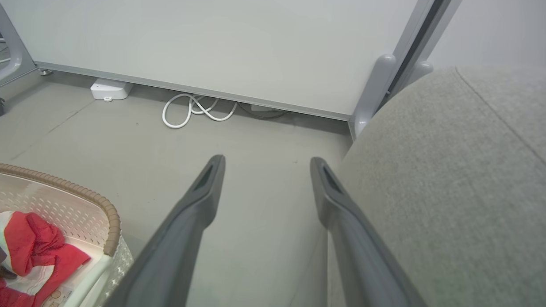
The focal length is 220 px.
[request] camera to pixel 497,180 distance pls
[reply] 10.4 centimetres
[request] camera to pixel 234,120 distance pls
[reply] 62.2 centimetres
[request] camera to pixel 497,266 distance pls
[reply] 8.7 centimetres
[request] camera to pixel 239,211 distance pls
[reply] 42.9 centimetres
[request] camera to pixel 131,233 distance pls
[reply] 37.0 centimetres
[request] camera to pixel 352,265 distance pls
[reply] 6.3 centimetres
